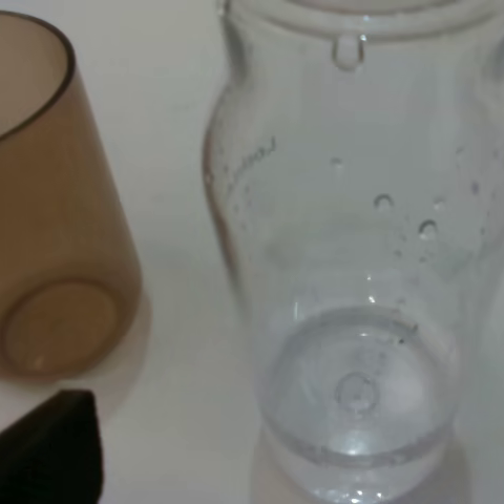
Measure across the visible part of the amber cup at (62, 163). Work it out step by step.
Real span ~ 10.7 cm
Edges: (62, 378), (63, 35)
Span in pixels = sqrt((63 - 62)**2 + (378 - 35)**2) = 343 px
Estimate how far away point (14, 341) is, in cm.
19.3
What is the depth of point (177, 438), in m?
0.198
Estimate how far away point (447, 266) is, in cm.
23.8
